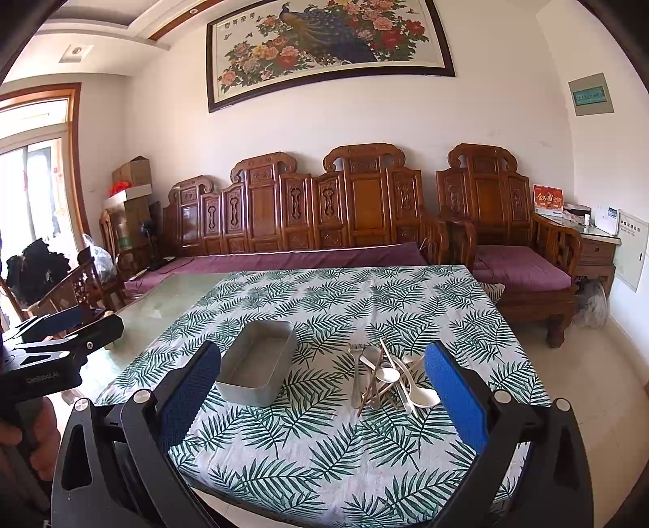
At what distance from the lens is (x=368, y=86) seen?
127.2 centimetres

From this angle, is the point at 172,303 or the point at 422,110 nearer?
the point at 172,303

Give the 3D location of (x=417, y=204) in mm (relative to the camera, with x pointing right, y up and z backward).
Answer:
(582, 431, -1417)

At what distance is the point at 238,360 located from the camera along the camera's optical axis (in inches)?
19.90

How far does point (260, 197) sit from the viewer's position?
5.427ft

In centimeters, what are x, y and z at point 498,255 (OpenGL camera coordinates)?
(94.9, 10.1, -110.9)

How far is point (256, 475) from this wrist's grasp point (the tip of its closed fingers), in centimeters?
30.5

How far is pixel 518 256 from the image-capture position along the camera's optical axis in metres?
1.067

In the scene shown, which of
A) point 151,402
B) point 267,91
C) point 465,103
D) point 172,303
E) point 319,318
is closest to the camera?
point 151,402

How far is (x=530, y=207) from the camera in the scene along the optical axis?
3.918ft

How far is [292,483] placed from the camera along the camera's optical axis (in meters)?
0.255

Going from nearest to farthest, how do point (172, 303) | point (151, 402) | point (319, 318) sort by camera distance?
point (151, 402) < point (319, 318) < point (172, 303)

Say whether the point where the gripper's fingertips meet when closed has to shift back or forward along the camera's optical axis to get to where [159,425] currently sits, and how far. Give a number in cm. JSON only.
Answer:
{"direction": "back", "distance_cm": 7.0}

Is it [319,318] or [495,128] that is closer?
[319,318]

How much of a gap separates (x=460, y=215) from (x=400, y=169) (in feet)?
1.557

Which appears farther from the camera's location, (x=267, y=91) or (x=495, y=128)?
(x=267, y=91)

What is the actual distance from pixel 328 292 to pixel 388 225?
87.8 centimetres

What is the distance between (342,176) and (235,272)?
2.991 ft

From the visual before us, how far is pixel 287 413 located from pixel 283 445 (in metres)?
0.067

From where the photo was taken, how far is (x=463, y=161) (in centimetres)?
129.1

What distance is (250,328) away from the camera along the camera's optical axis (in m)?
0.568

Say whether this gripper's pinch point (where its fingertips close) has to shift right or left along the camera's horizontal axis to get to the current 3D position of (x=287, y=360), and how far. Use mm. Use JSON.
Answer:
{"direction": "left", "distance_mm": 73}

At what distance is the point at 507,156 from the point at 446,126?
18.17 inches

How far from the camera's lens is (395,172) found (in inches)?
55.49

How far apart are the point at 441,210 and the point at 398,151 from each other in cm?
45.2

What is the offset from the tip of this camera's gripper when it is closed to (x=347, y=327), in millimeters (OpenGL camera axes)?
(58, -93, -475)

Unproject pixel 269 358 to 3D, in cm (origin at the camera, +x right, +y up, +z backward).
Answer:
(-11.9, -18.6, -52.2)
